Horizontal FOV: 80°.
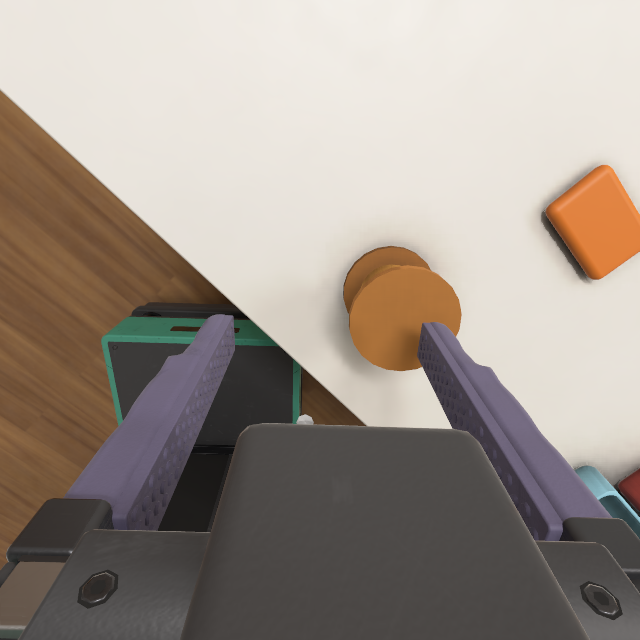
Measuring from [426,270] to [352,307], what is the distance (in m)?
0.04

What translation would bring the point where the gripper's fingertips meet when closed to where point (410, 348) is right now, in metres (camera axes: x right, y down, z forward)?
(0.043, 0.008, 0.029)

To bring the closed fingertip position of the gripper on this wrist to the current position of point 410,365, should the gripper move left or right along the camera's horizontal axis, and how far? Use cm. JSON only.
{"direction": "right", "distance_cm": 4.4}

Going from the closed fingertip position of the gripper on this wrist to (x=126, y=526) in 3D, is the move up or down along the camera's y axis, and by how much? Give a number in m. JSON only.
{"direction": "down", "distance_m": 0.033}

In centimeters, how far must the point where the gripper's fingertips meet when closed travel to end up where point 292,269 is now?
7.6

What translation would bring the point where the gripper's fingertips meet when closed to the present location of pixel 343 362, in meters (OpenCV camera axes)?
(0.013, 0.022, 0.088)

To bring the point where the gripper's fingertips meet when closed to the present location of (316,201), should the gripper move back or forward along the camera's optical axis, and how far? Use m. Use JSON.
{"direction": "forward", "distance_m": 0.048}

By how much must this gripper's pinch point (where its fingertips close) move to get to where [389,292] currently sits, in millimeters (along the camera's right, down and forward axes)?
(30, -20, 17)

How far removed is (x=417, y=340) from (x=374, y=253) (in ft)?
0.20

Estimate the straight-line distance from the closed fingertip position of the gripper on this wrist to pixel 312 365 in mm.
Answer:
93

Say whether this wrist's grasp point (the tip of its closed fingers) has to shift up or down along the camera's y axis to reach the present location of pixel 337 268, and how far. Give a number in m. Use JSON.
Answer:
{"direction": "up", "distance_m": 0.038}

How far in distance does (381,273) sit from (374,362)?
47mm

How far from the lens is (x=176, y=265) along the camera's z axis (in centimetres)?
94.5

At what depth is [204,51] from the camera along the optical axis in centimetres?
18.8

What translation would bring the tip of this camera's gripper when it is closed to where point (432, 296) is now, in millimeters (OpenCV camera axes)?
(51, -18, 18)

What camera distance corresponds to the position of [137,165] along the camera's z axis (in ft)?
0.68

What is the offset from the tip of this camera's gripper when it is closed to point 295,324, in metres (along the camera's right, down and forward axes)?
(-0.019, -0.004, 0.077)

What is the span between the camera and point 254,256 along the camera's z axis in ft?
0.75

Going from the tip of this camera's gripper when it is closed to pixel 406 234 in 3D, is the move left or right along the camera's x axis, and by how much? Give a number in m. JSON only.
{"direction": "right", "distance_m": 0.047}

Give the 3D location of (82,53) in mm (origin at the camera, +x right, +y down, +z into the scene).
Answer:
(-117, -131, 188)
